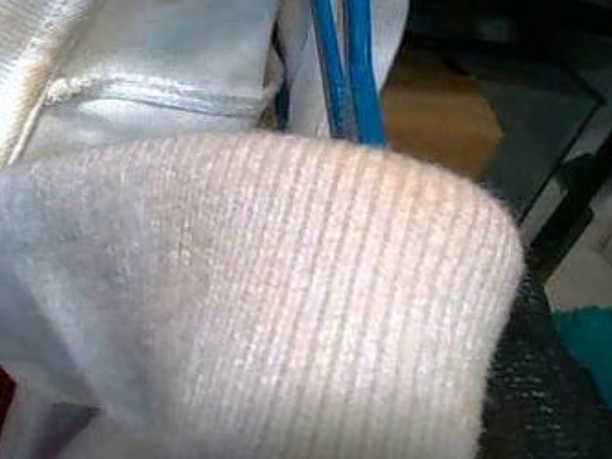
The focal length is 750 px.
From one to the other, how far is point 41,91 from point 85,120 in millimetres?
11

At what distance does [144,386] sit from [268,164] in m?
0.020

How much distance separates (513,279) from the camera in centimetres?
6.2

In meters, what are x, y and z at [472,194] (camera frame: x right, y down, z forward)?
(0.014, -0.003, 0.061)

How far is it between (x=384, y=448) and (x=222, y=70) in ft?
0.329

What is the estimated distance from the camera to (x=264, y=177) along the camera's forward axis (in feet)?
0.189

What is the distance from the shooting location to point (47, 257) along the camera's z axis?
6.9 cm

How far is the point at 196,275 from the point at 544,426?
0.030m

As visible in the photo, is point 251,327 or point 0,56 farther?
point 0,56

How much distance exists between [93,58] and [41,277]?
0.222 feet

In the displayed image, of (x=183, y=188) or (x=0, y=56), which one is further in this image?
(x=0, y=56)

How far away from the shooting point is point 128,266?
0.062 metres

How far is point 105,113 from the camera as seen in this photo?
130mm

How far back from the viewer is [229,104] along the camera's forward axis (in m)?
0.144

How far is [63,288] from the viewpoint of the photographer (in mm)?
68

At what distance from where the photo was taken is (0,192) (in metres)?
0.072

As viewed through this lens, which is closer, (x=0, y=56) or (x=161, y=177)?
(x=161, y=177)

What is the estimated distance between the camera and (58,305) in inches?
2.70

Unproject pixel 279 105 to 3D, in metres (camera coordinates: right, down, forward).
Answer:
(-0.005, -0.025, 0.154)

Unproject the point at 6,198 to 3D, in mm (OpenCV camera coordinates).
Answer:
(-28, -3, 72)
